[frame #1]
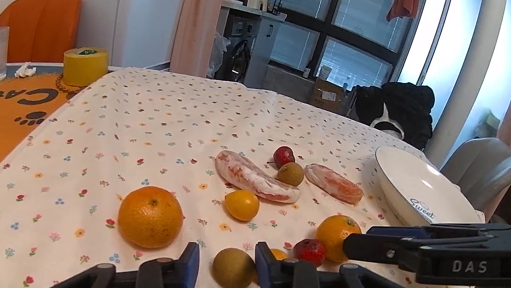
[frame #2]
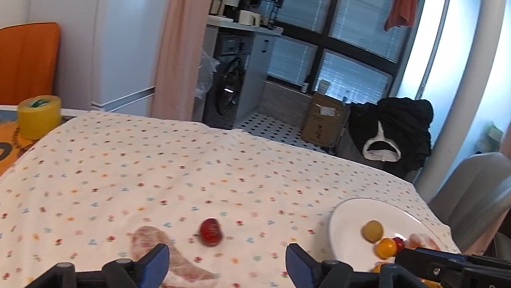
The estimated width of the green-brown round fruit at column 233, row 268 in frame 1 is 2.8 centimeters.
